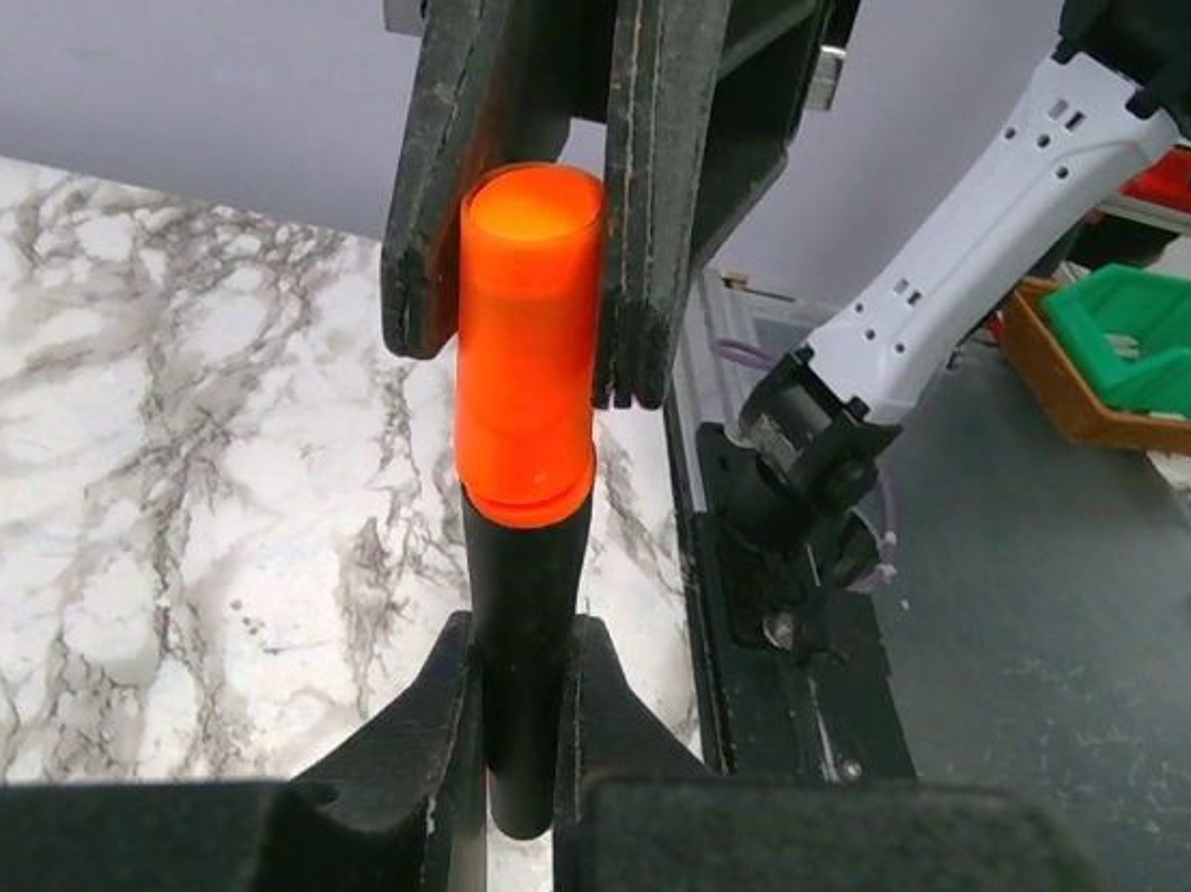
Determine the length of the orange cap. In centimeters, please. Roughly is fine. 4
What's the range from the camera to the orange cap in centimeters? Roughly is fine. 8
